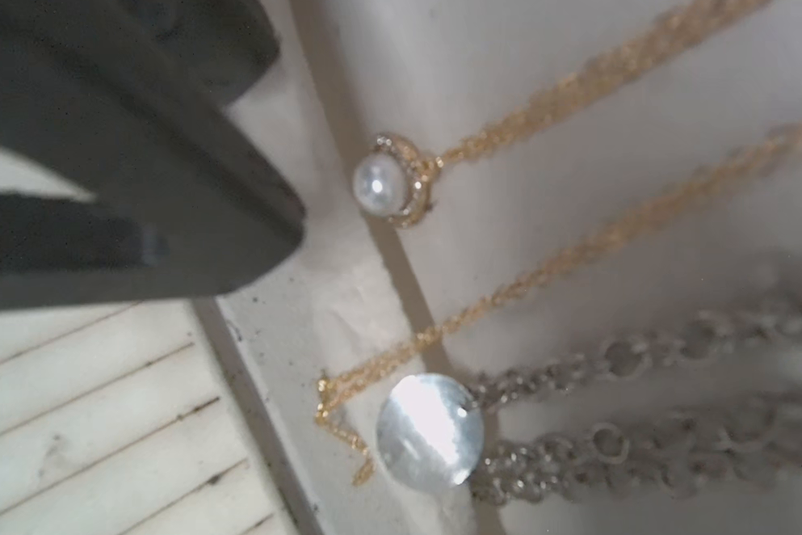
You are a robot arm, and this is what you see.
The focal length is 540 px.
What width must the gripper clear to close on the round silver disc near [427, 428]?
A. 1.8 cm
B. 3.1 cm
A. 1.8 cm
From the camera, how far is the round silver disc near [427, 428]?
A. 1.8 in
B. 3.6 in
B. 3.6 in
